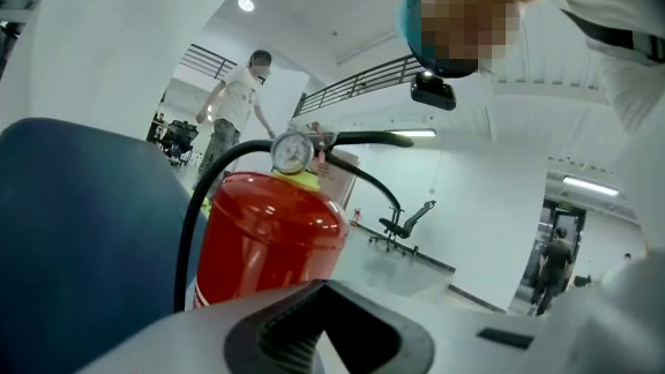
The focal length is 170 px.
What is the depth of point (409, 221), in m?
2.664
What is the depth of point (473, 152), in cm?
237.6
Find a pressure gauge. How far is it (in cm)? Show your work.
Location: (292, 150)
Opposite edges: (271, 153), (313, 153)
Size in pixels = 313 - 271 = 42 px
Physical size ≈ 3.4 cm
Distance from the camera = focal length * physical size / size in pixels = 170 * 3.4 / 42 = 13.8 cm
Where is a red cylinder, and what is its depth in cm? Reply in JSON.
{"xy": [274, 232], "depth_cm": 10.3}
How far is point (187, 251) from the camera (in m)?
0.158
